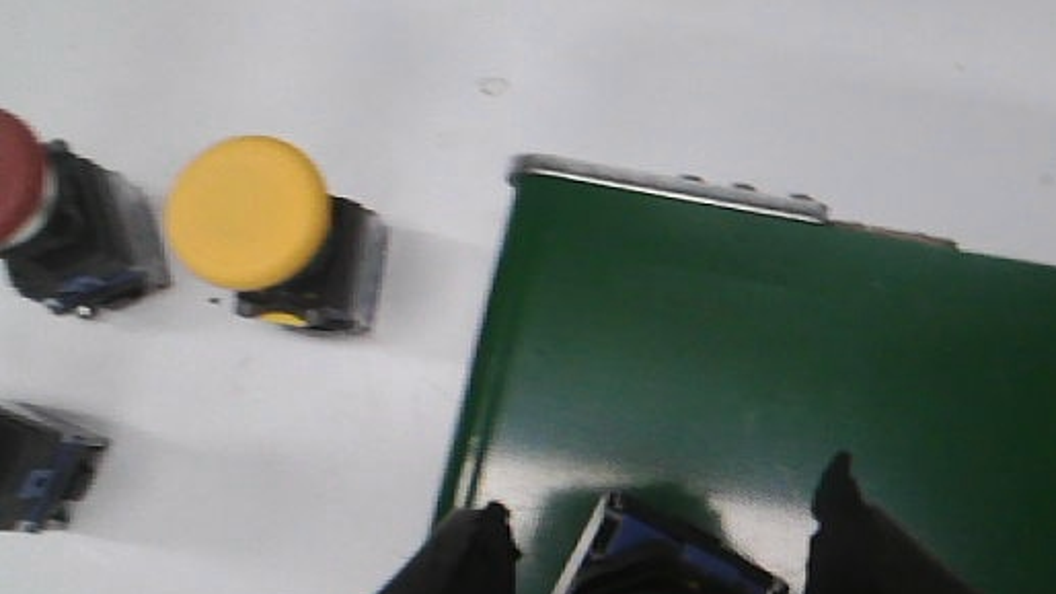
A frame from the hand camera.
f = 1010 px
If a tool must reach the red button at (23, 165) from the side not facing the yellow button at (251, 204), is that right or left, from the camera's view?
left

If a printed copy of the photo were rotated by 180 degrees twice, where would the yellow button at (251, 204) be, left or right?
left

